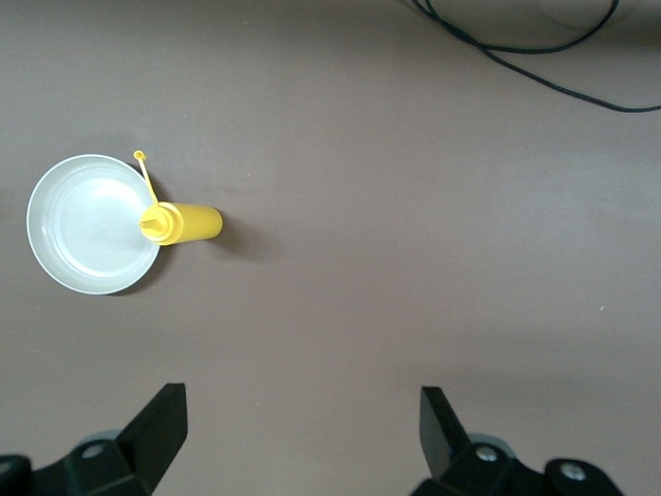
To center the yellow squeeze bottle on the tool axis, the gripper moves 163 millimeters left and 58 millimeters up.
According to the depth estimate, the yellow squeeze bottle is 428 millimeters from the camera.
